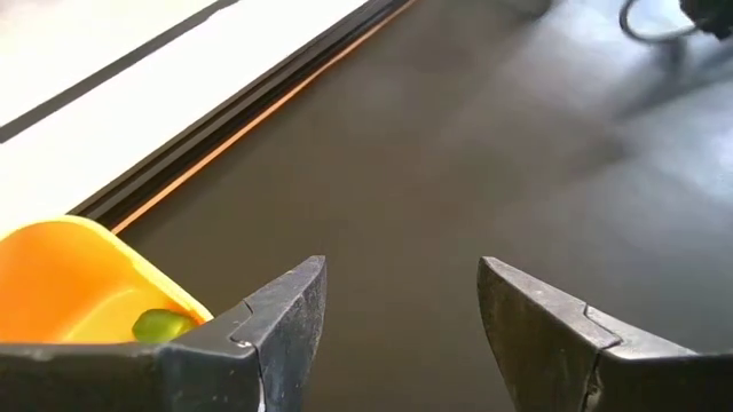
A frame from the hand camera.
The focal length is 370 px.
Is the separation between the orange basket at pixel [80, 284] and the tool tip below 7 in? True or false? False.
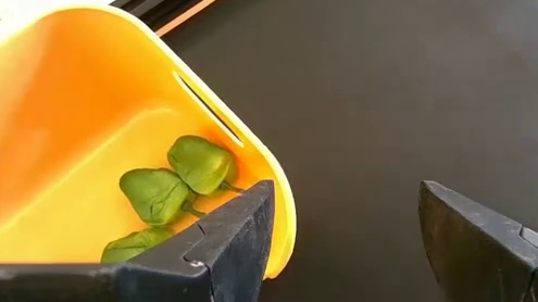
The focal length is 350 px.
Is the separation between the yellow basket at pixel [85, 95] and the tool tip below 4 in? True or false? False.
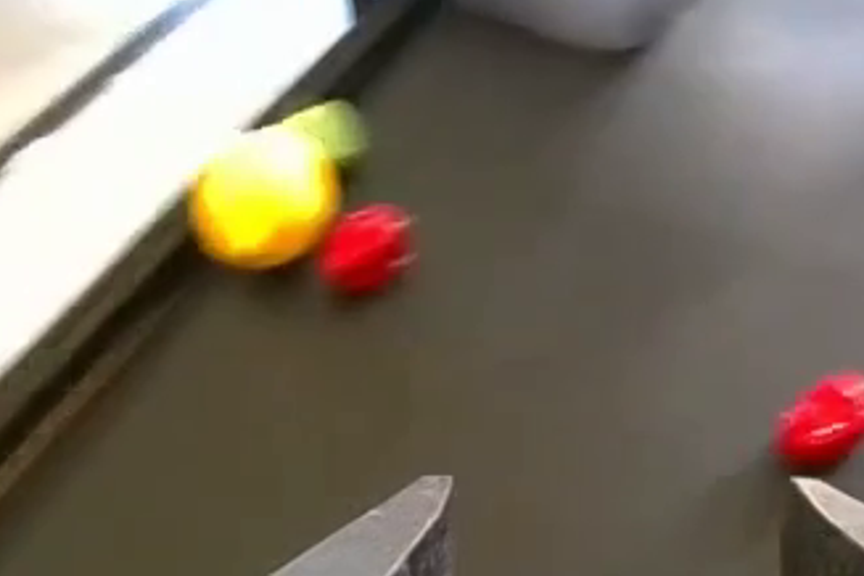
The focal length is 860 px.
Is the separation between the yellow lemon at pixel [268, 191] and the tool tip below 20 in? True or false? True.
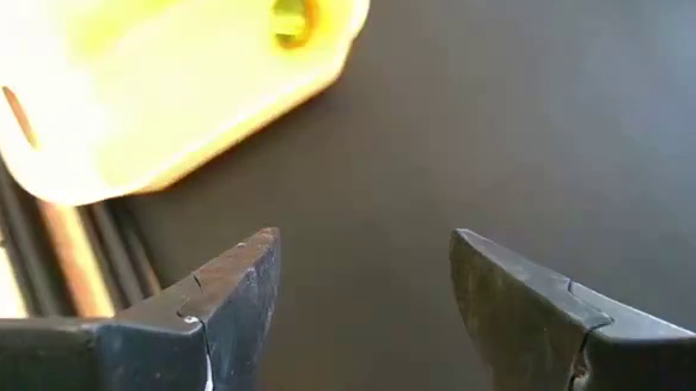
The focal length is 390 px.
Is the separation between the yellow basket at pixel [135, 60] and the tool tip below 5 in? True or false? False.
